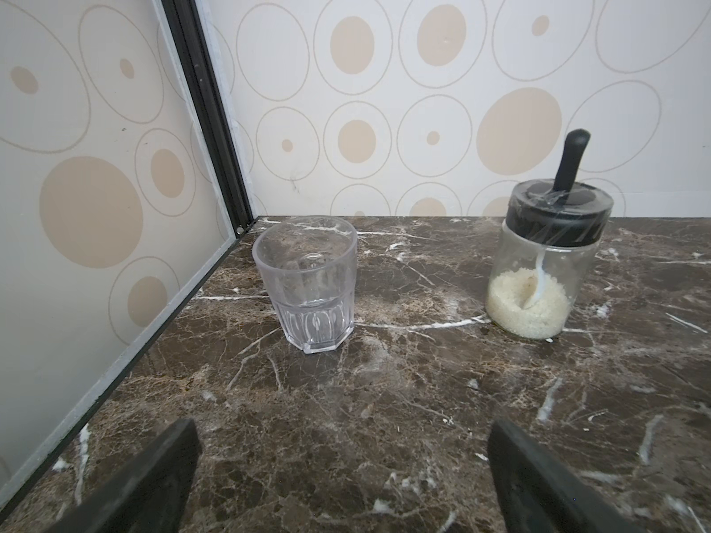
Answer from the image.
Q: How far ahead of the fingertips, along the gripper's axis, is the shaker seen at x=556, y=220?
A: 5.1 inches
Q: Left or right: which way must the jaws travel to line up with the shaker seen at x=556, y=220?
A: Right
